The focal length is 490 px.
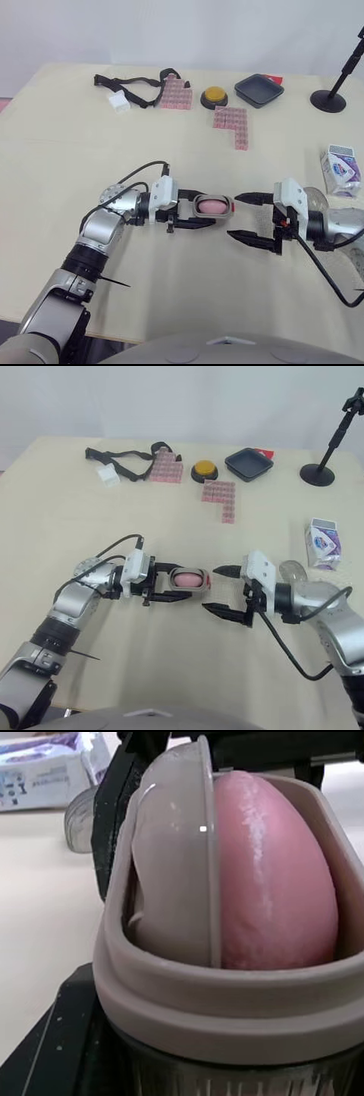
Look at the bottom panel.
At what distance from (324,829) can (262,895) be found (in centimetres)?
2.5

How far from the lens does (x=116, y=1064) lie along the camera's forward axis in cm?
7.3

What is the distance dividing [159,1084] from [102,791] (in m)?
0.116

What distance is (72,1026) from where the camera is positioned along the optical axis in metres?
0.066

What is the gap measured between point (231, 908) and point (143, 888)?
13 millimetres

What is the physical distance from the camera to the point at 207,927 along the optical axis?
6.2 cm

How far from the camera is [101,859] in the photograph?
0.490 ft

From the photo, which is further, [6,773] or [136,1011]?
[6,773]

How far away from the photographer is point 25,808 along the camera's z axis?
37.7cm

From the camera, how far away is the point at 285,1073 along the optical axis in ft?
0.195

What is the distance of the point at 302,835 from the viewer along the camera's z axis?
0.071 metres

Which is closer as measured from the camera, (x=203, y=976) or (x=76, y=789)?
(x=203, y=976)

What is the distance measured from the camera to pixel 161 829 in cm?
6.5

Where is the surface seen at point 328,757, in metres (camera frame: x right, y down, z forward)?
(0.048, -0.051, 0.160)

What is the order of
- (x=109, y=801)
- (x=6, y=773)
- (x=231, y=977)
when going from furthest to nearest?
(x=6, y=773)
(x=109, y=801)
(x=231, y=977)

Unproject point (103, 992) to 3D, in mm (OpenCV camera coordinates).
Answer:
(-10, 10, 64)

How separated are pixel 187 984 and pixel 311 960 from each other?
20 millimetres

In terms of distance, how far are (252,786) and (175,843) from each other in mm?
19

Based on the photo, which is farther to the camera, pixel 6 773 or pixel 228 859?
pixel 6 773

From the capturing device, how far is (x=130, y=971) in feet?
0.196

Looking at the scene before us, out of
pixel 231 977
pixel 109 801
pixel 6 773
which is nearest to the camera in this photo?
pixel 231 977

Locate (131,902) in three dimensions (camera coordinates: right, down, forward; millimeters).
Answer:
(-7, -2, 71)

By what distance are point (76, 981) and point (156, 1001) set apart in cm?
2.1
